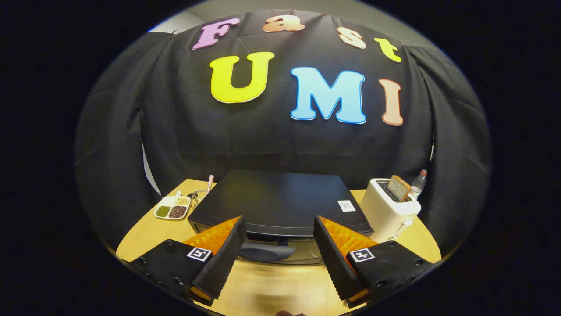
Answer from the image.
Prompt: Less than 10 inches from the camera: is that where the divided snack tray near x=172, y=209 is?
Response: no

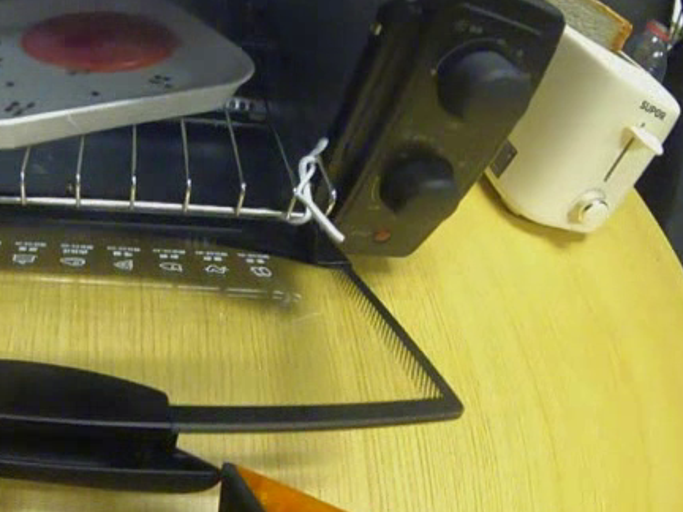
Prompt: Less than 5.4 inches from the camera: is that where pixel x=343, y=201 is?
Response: no

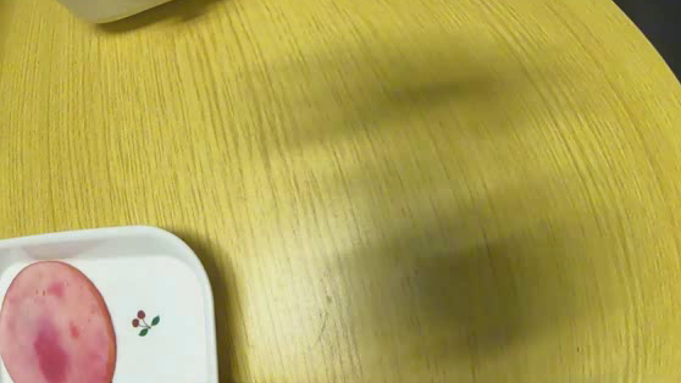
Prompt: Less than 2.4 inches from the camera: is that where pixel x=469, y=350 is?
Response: no

